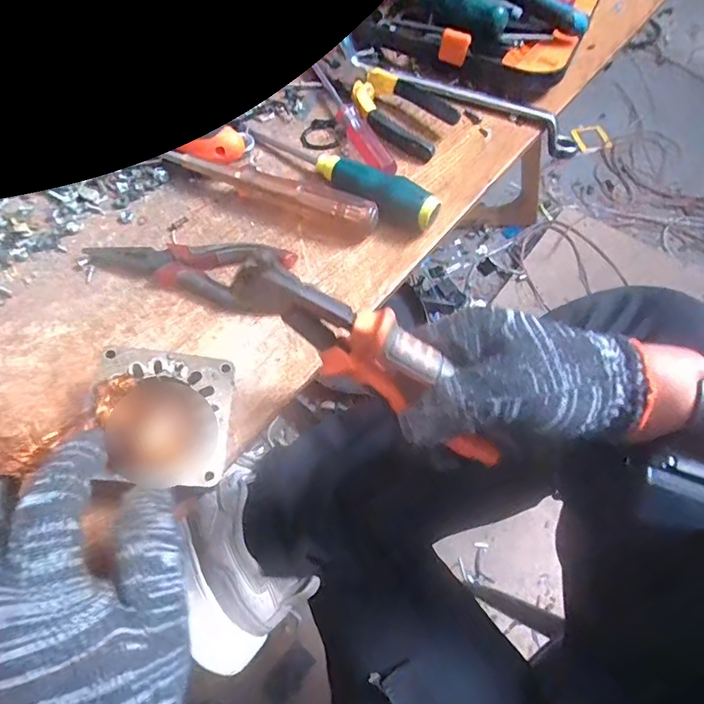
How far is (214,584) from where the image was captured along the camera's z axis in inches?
16.09

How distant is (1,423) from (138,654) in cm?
19.7

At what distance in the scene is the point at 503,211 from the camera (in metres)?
1.298

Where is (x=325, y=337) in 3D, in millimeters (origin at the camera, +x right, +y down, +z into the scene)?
(-15, -8, 278)

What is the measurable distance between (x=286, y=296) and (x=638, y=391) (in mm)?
187

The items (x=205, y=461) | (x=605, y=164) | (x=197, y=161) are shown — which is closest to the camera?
(x=205, y=461)

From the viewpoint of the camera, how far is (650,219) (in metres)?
1.371

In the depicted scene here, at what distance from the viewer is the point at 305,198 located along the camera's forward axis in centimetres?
36.9

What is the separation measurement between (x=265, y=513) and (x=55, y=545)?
23.2 cm

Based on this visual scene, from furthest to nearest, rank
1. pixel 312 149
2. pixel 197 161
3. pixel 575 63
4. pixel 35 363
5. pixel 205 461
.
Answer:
pixel 575 63, pixel 312 149, pixel 197 161, pixel 35 363, pixel 205 461

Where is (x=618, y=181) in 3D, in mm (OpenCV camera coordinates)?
(797, -509, 1430)

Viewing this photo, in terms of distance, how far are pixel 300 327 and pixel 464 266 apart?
3.547ft

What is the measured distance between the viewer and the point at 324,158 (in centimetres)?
39.1

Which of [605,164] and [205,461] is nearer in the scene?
[205,461]

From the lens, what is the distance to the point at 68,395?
322 millimetres

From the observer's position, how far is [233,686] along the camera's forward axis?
2.604 feet

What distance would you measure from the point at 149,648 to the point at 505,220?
1.309 metres

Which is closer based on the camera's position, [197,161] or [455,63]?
[197,161]

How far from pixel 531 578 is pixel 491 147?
0.794 metres

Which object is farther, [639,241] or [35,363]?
[639,241]

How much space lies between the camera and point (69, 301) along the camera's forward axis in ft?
1.170

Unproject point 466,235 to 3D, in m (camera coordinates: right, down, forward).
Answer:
(0.316, -0.319, 1.314)

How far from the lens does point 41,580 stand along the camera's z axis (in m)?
0.192
